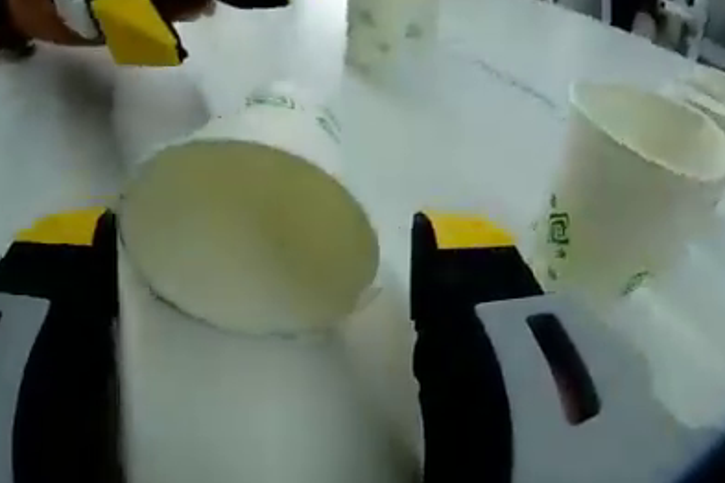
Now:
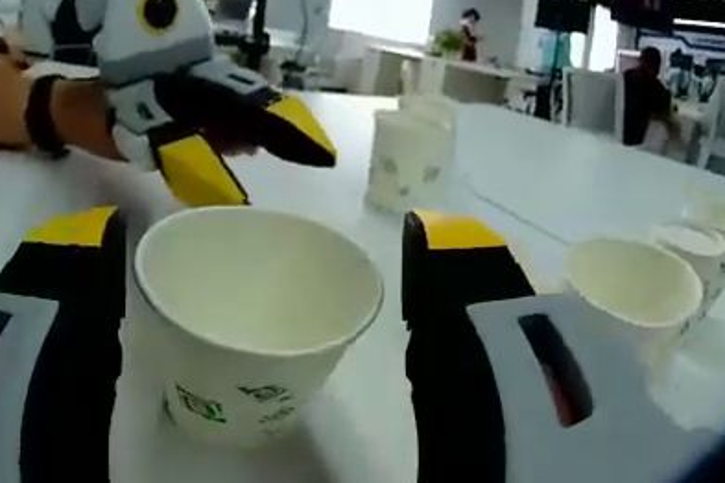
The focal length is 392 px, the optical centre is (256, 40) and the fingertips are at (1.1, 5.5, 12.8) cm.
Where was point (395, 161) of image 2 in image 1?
[372, 13]
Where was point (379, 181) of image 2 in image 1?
[357, 37]
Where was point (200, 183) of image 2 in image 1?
[134, 35]
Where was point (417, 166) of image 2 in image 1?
[398, 22]
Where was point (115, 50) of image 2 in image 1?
out of view
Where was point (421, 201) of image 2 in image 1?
[403, 63]
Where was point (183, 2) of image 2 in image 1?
out of view
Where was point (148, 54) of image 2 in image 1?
out of view
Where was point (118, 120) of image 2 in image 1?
out of view
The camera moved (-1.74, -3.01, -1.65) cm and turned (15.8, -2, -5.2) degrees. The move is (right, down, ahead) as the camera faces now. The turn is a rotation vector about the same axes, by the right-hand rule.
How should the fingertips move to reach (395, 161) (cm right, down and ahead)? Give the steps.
Match in image 1: (372, 13)
Lens distortion: too large to triangulate
Depth ≈ 31.0 cm
Right of the camera ≈ 11.9 cm
Down from the camera ≈ 10.4 cm
From the fingertips = (right, down, depth) - fingertips = (11.9, 10.4, 31.0) - (1.1, 5.5, 12.8) = (10.8, 4.9, 18.2) cm
Between the fingers? no
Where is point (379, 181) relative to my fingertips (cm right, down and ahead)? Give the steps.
Match in image 1: (357, 37)
Lens distortion: too large to triangulate
Depth ≈ 31.6 cm
Right of the camera ≈ 10.7 cm
Down from the camera ≈ 12.4 cm
From the fingertips = (right, down, depth) - fingertips = (10.7, 12.4, 31.6) - (1.1, 5.5, 12.8) = (9.6, 6.9, 18.8) cm
Between the fingers? no
